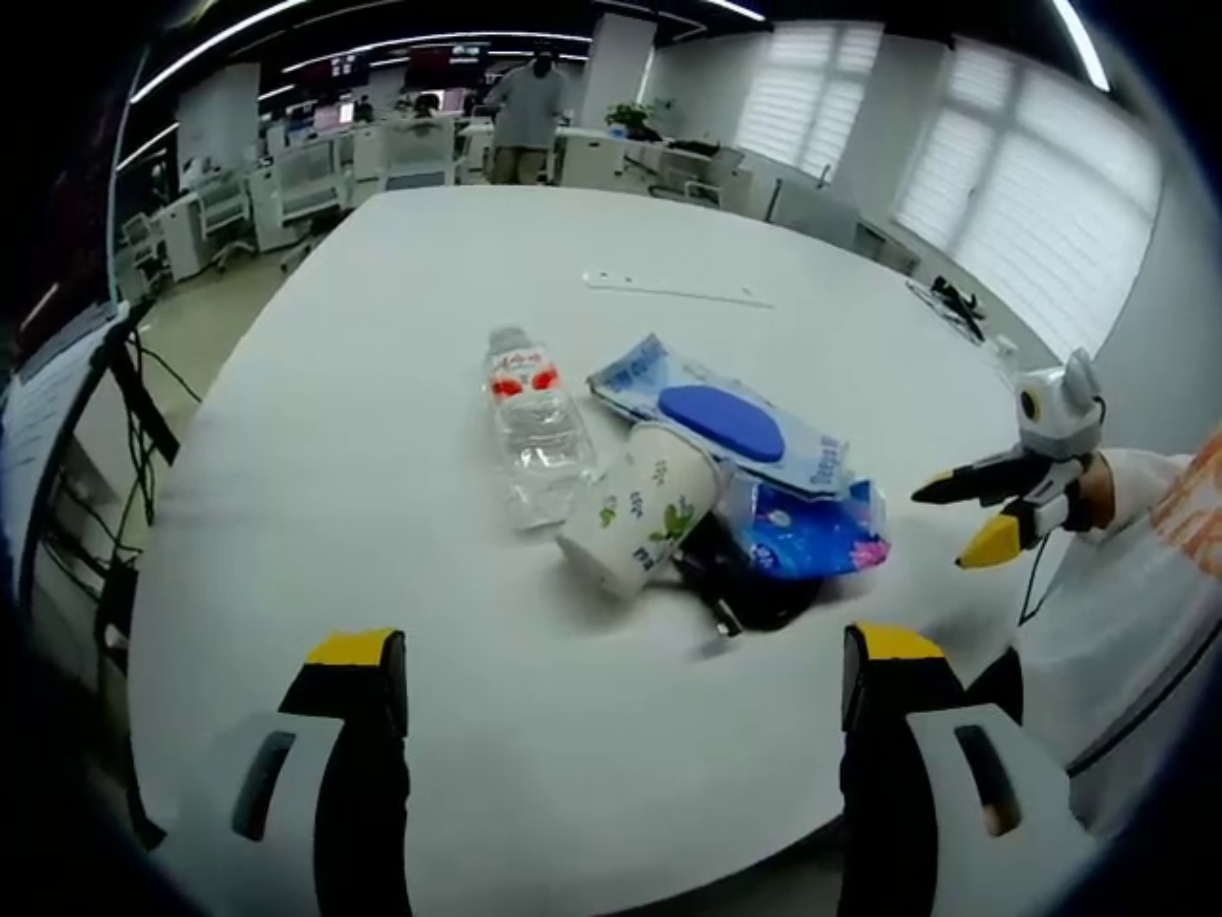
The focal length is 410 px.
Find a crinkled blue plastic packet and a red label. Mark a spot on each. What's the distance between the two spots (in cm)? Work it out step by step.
Crinkled blue plastic packet: at (806, 528), depth ≈ 26.1 cm
Red label: at (524, 383), depth ≈ 25.5 cm
Difference across the image ≈ 21.7 cm
Depth difference = 26.1 - 25.5 = 0.6 cm
Total distance = √(difference across the image² + depth difference²) = √(21.7² + 0.6²) = 21.7 cm
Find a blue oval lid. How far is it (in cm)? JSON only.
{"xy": [722, 426], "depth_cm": 30.8}
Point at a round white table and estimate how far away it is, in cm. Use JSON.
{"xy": [382, 574], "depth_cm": 20.8}
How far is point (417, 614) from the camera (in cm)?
19.9
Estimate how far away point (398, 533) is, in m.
0.228
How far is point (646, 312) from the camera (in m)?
0.461
